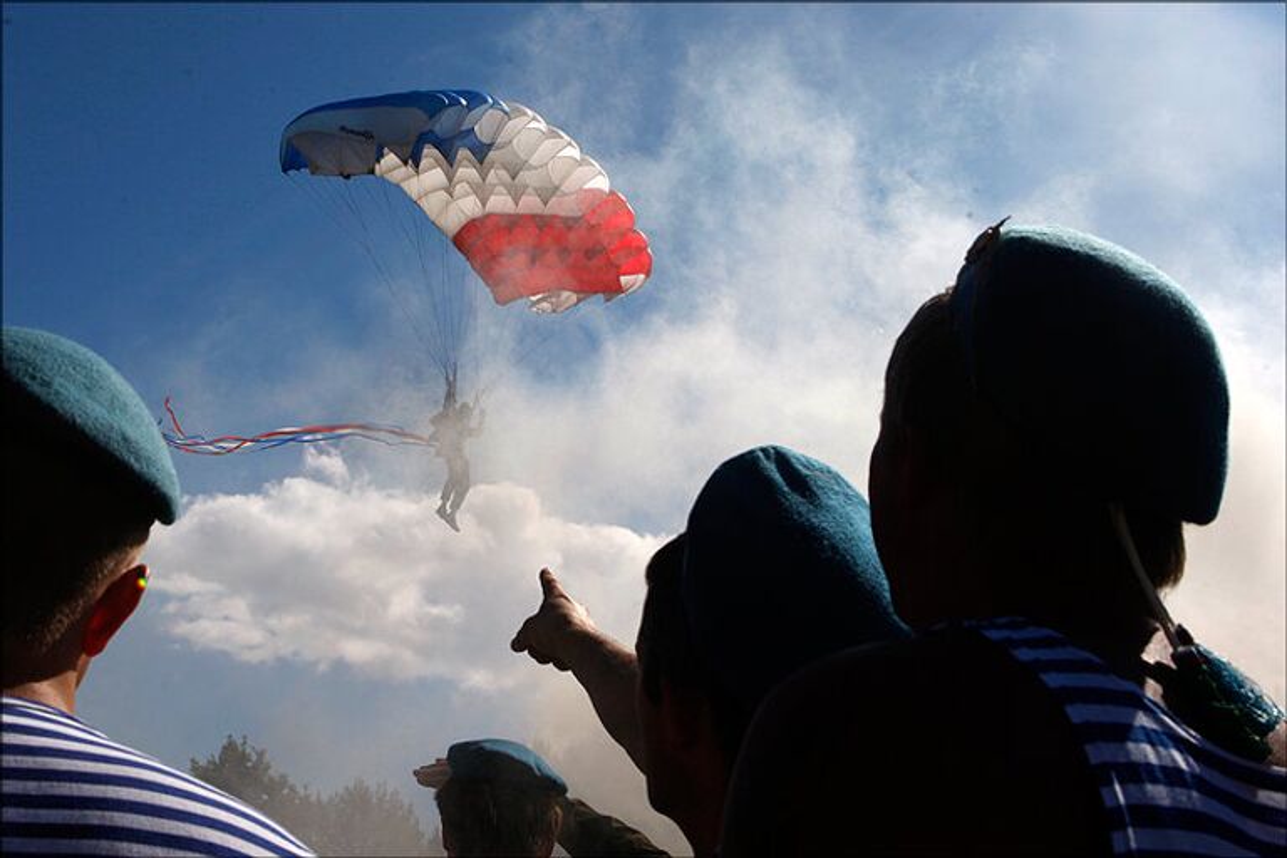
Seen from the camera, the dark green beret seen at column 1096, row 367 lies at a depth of 42.3 inches.
